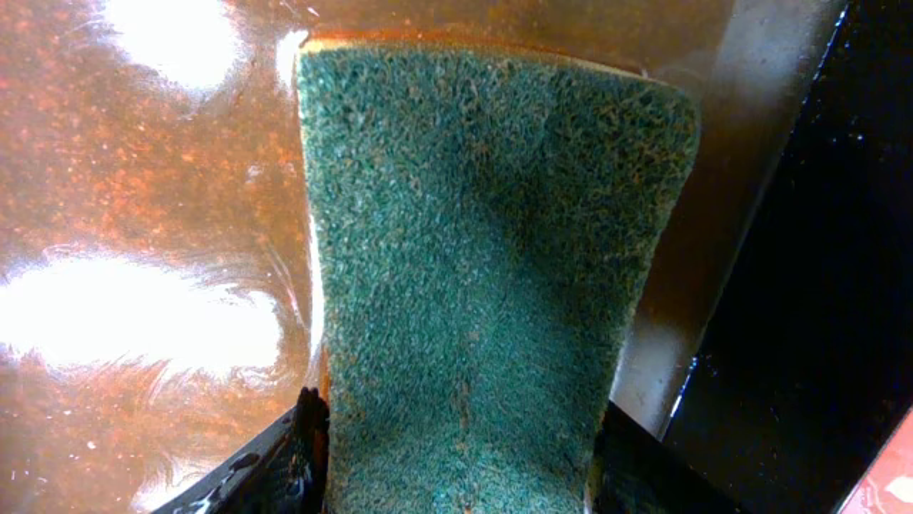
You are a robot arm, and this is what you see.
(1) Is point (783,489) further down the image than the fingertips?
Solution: Yes.
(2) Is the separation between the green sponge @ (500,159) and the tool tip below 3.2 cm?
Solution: No.
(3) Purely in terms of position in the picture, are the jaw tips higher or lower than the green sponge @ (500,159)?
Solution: Lower.
